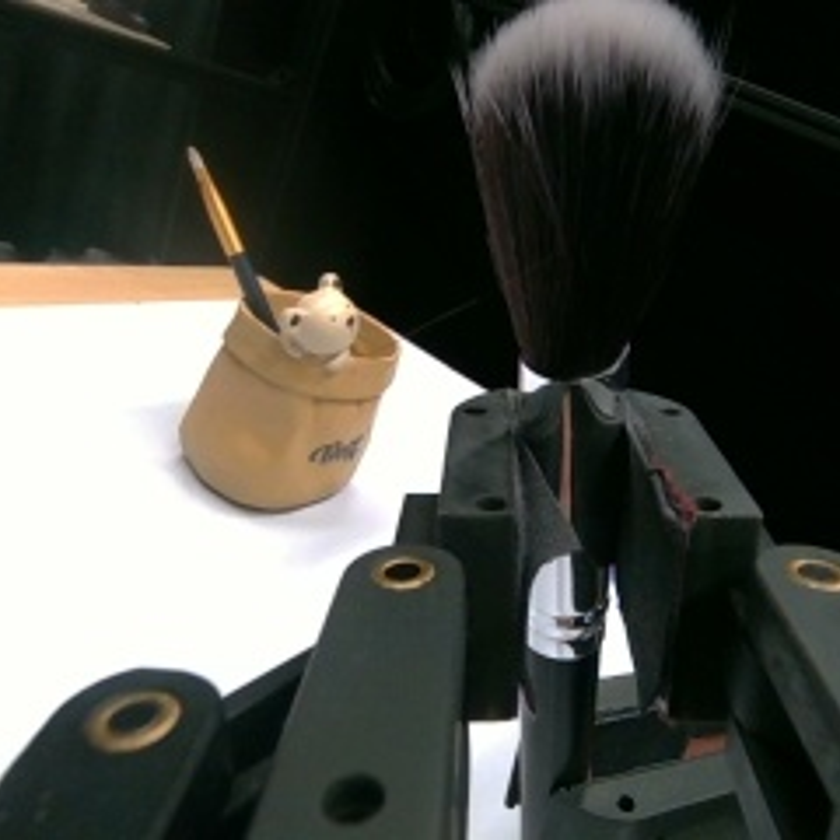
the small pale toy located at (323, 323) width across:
1.0 in
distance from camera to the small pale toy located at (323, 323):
11.4 in
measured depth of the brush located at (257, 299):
12.5 in
